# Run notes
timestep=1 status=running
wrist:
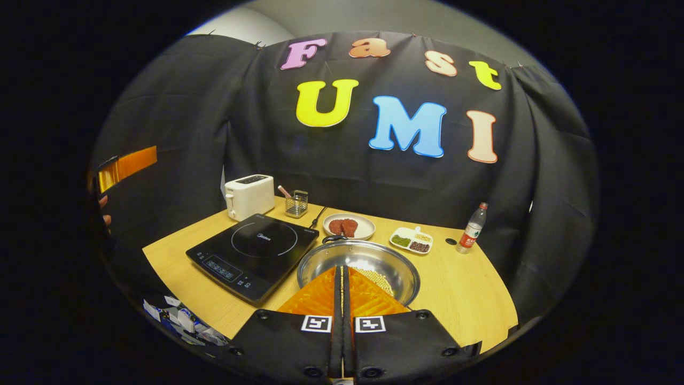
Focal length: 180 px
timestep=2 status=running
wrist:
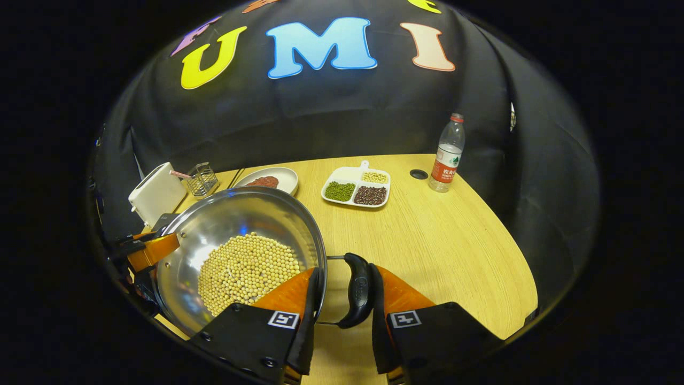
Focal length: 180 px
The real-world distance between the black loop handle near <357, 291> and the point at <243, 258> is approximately 19 centimeters.
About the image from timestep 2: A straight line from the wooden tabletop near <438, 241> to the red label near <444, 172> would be 20 centimeters long.
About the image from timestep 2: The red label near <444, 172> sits 37 centimeters from the camera.
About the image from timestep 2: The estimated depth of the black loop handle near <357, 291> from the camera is 10 centimeters.
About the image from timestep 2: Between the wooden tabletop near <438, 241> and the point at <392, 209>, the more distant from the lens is the point at <392, 209>.
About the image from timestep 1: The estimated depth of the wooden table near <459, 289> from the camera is 34 centimeters.
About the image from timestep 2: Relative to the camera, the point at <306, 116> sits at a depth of 52 centimeters.
